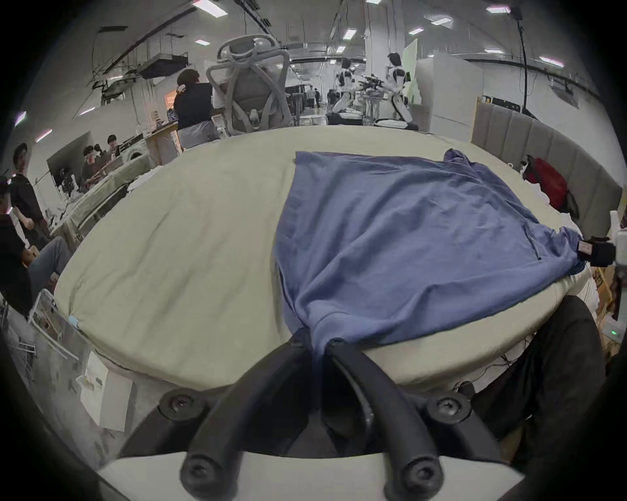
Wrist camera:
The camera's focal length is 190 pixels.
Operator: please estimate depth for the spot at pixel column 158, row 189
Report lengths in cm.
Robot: 44.8 cm
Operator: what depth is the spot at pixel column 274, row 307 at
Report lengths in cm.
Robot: 16.0 cm
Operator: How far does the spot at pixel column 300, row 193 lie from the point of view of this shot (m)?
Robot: 0.281 m
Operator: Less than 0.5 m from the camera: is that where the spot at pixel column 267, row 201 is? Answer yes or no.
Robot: yes
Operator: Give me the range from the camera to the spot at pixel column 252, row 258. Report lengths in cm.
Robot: 20.3 cm
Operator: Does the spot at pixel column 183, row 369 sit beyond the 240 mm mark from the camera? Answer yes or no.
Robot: no
